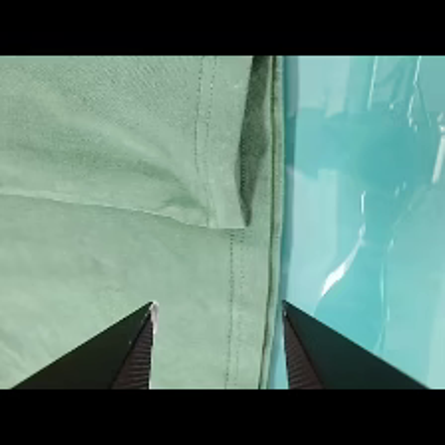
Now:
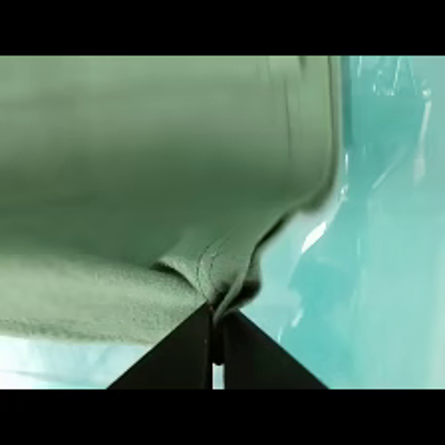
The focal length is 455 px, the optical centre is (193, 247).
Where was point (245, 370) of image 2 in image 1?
on the gripper
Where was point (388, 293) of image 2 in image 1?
out of view
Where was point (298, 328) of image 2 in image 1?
out of view
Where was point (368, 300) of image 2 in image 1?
out of view
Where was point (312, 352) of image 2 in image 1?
out of view
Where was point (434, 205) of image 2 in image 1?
out of view
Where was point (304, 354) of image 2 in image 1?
out of view
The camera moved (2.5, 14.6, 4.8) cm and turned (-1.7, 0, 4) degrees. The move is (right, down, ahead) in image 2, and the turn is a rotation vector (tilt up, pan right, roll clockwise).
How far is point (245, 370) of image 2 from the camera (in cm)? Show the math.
In image 1: it moves with the camera, so can't triangulate
Depth by eye ≈ 11.8 cm
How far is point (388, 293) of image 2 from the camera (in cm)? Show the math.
In image 1: out of view, so can't triangulate
Depth by eye ≈ 26.9 cm
